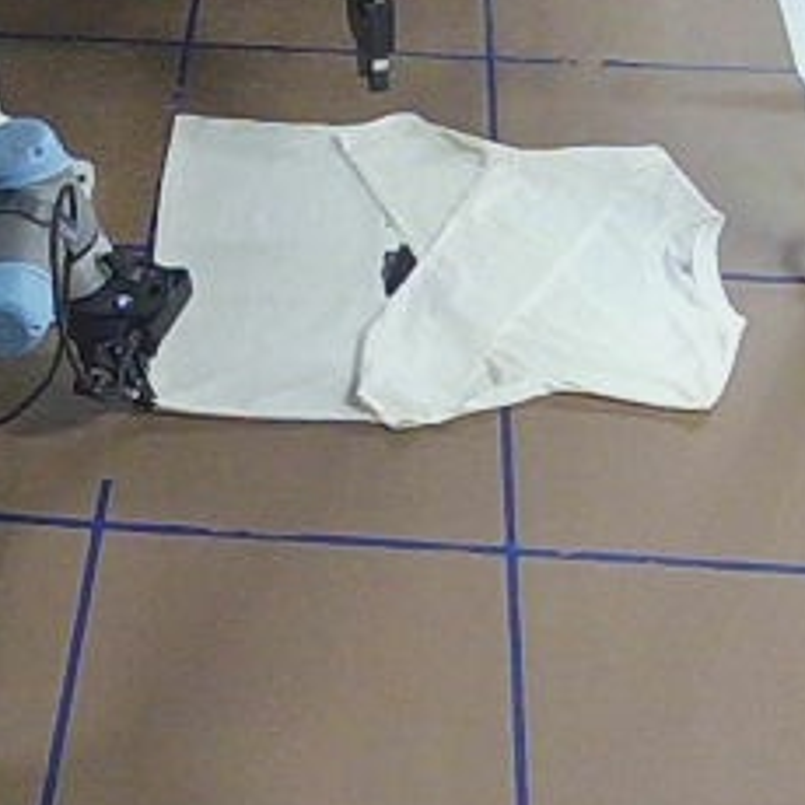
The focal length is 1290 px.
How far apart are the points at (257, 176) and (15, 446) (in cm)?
48.4
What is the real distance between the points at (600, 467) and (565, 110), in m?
0.58
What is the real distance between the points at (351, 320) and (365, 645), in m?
0.41
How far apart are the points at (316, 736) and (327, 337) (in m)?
0.48
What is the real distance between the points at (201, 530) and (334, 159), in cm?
57.6
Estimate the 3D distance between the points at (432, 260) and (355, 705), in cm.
57.4
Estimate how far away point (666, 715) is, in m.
1.14
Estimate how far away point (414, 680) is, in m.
1.15
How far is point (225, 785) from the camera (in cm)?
109.5
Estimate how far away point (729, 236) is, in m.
1.50
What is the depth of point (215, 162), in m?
1.56
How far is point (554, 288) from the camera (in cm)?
144.2
